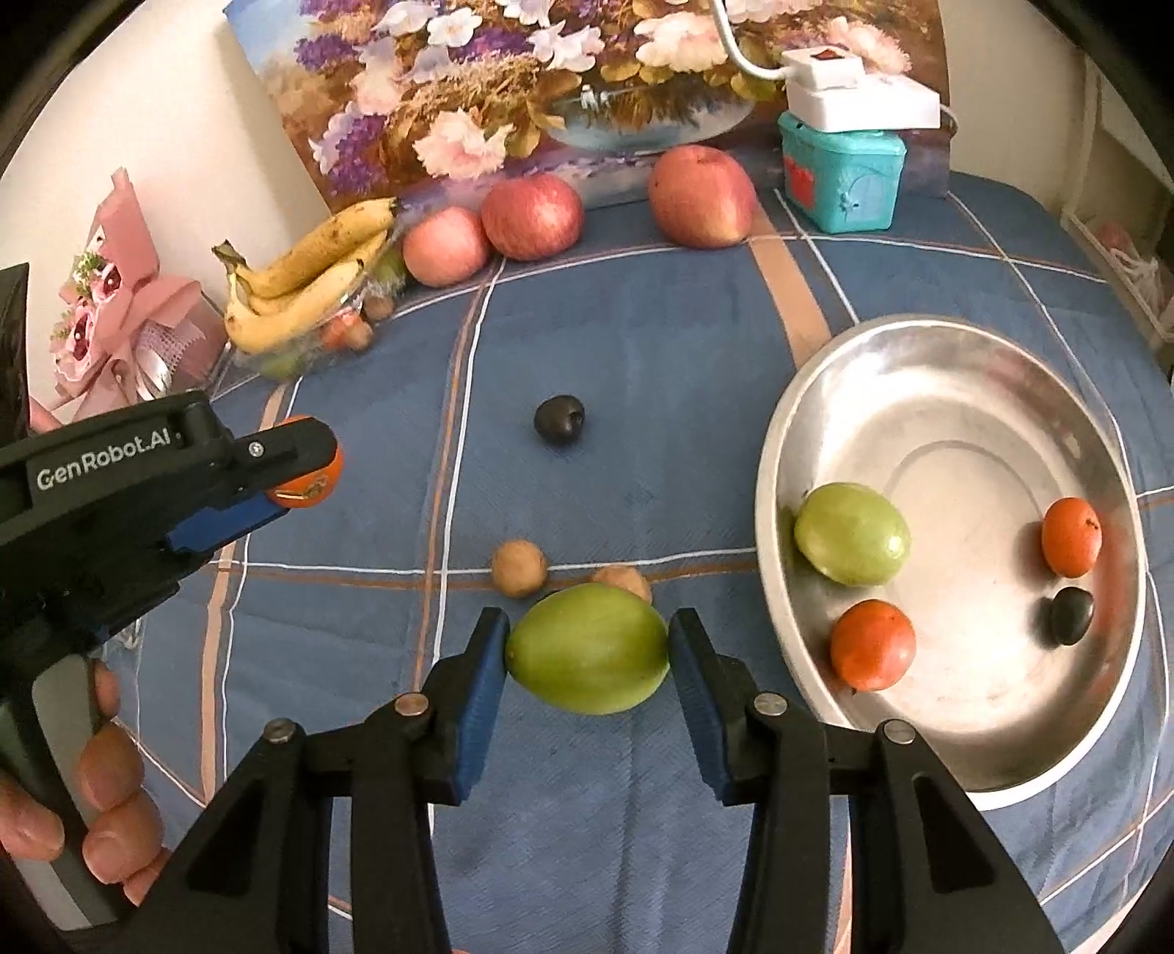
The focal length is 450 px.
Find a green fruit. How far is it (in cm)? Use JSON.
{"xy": [588, 649], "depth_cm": 10.7}
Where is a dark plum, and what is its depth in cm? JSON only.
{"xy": [559, 420], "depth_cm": 22.1}
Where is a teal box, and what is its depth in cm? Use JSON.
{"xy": [841, 175], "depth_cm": 20.4}
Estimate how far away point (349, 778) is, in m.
0.063
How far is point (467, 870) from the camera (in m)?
0.153
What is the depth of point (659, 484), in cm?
20.8
